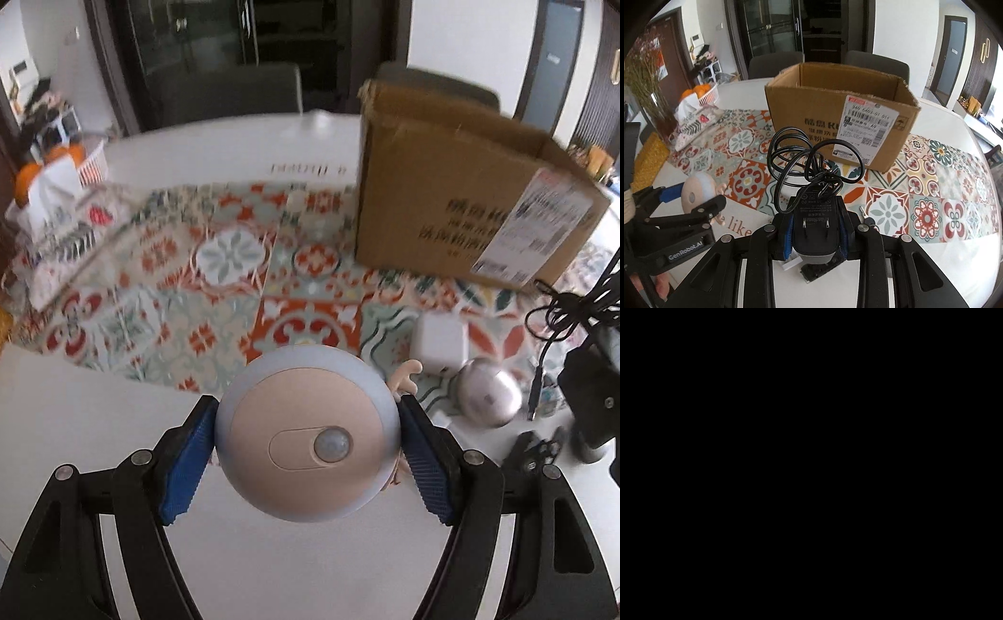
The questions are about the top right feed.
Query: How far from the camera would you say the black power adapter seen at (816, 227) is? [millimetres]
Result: About 87 millimetres
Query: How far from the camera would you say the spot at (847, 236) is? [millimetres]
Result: About 73 millimetres
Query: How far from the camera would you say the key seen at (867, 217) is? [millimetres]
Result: About 221 millimetres
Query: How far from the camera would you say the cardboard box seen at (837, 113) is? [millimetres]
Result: About 192 millimetres
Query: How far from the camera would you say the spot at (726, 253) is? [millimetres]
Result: About 52 millimetres
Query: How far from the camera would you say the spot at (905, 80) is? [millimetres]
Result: About 569 millimetres
